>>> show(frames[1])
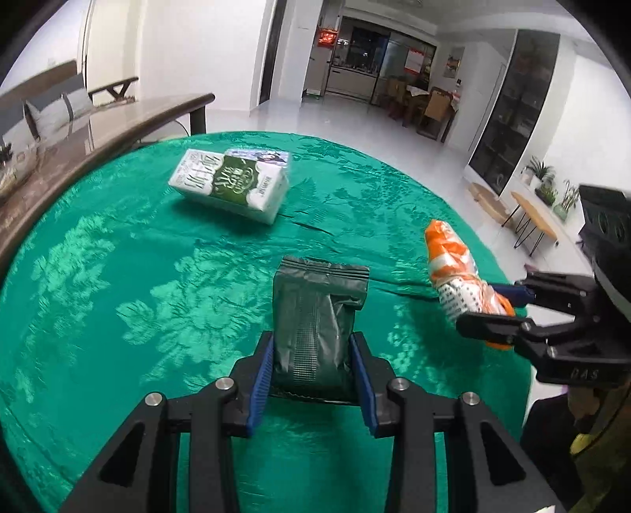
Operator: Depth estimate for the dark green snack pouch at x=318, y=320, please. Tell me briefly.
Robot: Approximately 11.2 centimeters.
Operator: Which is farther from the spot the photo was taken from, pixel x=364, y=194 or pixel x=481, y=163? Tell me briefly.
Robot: pixel x=481, y=163
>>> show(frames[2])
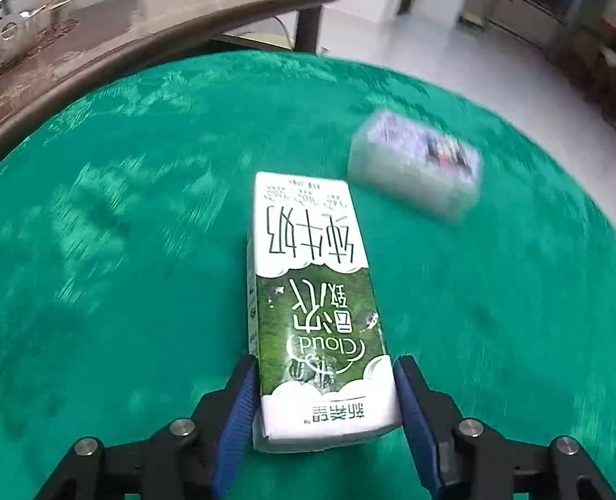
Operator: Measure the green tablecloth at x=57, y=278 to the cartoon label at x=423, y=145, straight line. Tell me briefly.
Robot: Roughly 25.3 centimeters in a straight line.
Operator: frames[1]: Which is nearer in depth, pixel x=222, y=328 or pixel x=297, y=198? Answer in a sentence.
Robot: Pixel x=222, y=328 is in front.
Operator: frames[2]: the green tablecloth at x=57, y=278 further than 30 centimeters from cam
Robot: No.
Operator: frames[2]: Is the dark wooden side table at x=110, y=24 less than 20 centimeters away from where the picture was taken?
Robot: No.
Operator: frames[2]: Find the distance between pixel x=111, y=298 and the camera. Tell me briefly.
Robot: Maybe 15.9 centimeters.
